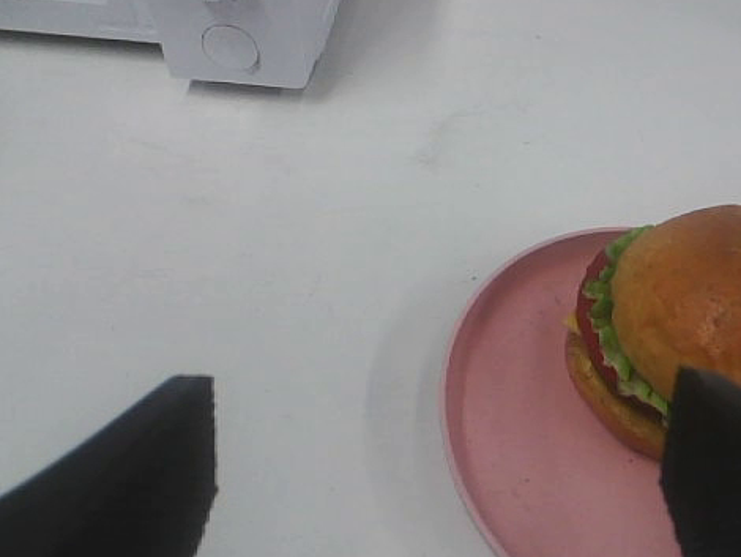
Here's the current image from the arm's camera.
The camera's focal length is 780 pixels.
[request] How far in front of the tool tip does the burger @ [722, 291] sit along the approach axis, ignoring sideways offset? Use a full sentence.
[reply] The along-axis distance from the fingertips to the burger @ [722, 291] works out to 0.173 metres.
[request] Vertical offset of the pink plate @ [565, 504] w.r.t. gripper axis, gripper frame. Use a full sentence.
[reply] From the hand camera's perspective, the pink plate @ [565, 504] is offset from the gripper centerline by 0.171 metres down.
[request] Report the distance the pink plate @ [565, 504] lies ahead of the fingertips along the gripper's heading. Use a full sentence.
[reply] Only counting the approach direction, the pink plate @ [565, 504] is forward of the fingertip plane by 0.184 metres.
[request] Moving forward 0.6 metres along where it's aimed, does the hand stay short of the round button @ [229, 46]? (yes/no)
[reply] No
